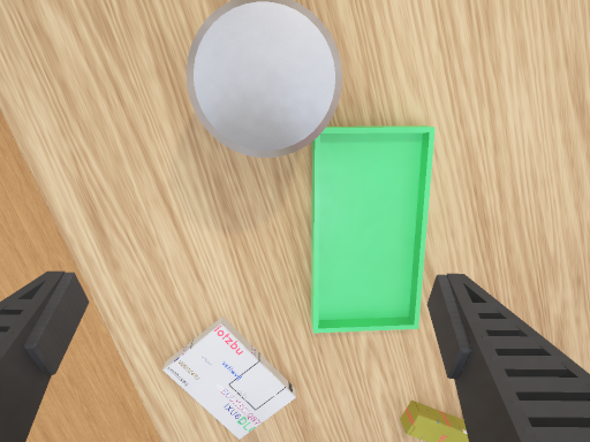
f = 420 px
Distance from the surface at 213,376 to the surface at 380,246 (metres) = 0.173 meters
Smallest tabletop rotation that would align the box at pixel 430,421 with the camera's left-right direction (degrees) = 26 deg
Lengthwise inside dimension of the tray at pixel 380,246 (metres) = 0.153 meters
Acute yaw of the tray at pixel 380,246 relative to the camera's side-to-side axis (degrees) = 90 deg
